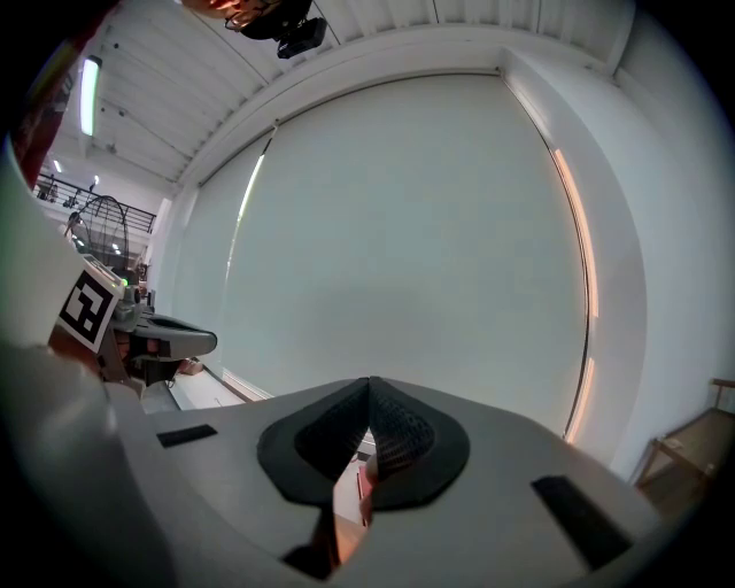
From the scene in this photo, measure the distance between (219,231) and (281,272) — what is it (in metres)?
0.93

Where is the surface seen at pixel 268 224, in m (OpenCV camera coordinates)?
(-0.553, -0.371, 0.841)

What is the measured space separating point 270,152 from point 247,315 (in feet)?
3.94

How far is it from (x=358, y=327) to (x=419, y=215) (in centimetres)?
44.9

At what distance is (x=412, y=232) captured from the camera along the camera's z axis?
570mm

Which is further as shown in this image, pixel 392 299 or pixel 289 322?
pixel 289 322

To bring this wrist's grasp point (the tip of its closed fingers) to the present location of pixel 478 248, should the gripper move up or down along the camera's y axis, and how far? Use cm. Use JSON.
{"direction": "up", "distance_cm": 19.2}

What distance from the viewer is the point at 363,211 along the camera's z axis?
2.109 ft

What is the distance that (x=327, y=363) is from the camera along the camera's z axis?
0.61m

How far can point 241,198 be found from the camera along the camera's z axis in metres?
1.02

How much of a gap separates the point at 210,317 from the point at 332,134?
1438 mm

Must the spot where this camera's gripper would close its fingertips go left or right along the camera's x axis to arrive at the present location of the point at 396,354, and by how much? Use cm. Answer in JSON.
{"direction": "right", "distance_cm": 9.7}

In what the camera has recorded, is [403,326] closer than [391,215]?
Yes

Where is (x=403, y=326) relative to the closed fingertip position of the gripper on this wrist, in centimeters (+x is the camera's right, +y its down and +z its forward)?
(11.8, 5.8, 43.6)

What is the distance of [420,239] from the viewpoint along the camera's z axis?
558mm

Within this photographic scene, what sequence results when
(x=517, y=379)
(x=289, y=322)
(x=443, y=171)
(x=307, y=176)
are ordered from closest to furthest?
(x=517, y=379), (x=443, y=171), (x=289, y=322), (x=307, y=176)

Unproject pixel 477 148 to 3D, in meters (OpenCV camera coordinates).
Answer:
(0.442, -0.587, 0.519)

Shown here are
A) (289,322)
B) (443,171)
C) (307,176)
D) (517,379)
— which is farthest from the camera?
(307,176)

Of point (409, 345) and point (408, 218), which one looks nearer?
point (409, 345)

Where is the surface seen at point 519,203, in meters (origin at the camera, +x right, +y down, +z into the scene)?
(0.529, -0.310, 0.456)

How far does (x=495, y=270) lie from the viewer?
0.47 metres

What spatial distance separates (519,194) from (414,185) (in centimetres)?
39.6

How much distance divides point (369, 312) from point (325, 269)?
248mm

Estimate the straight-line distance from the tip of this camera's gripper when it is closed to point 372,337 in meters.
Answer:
0.48

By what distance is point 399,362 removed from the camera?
1.749 feet

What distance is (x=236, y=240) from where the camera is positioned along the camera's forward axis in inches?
37.59

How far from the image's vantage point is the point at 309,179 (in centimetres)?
77.9
